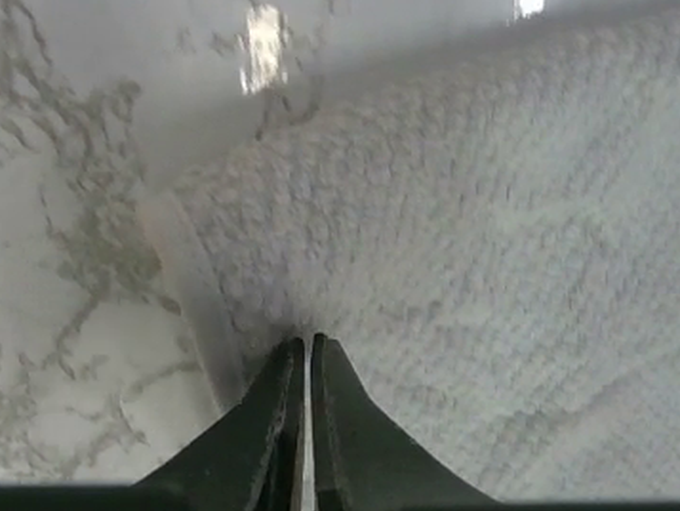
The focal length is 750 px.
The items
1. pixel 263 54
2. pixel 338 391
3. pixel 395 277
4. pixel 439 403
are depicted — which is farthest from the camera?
pixel 439 403

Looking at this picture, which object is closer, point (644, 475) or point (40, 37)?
point (40, 37)

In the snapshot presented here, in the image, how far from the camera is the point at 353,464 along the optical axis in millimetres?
88

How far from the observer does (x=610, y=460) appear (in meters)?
0.221

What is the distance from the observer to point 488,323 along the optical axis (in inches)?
7.06

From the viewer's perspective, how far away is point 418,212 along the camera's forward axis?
0.524ft

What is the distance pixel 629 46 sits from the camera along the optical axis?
159mm

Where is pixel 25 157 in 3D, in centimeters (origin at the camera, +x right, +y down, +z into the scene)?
(-5.7, -1.8, 13.2)

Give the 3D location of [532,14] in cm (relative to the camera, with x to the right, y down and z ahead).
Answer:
(3.9, -4.9, 15.5)

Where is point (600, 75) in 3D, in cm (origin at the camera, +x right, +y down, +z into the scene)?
(5.5, -3.8, 15.9)

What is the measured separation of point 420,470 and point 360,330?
3.22 inches

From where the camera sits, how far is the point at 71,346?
0.499 ft

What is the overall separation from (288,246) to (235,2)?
4.9 cm

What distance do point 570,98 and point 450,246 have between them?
1.58 inches

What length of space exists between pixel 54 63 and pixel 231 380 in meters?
0.075

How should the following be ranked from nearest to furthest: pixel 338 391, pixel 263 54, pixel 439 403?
pixel 338 391 < pixel 263 54 < pixel 439 403

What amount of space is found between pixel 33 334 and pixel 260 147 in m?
0.059

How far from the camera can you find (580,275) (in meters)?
0.182

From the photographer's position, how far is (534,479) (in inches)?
8.33

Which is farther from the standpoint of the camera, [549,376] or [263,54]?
[549,376]

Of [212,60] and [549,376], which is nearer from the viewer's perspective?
[212,60]

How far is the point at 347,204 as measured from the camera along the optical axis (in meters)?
0.154
